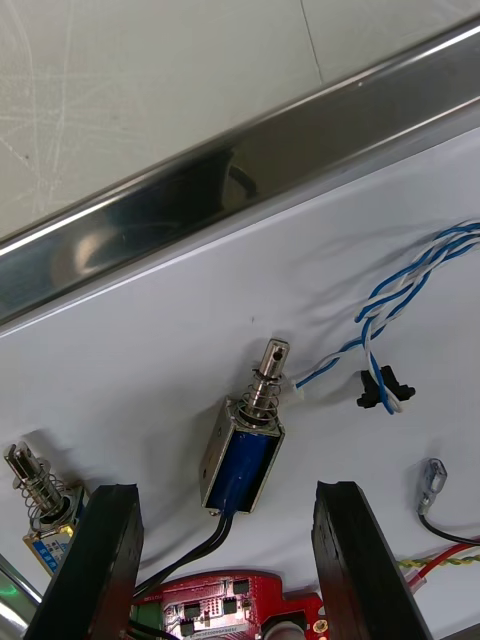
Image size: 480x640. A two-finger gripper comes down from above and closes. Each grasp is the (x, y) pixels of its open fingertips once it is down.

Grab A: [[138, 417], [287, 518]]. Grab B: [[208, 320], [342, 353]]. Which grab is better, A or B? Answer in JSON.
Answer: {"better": "A", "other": "slips"}

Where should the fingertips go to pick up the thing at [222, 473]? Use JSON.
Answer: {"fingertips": [[168, 449], [293, 468]]}

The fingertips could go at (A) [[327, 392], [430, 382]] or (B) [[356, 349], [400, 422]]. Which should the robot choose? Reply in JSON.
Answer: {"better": "A", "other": "slips"}

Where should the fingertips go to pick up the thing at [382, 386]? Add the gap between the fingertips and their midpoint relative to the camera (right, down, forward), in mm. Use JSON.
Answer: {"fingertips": [[323, 391], [434, 376]], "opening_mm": 35, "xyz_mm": [44, 22, 115]}

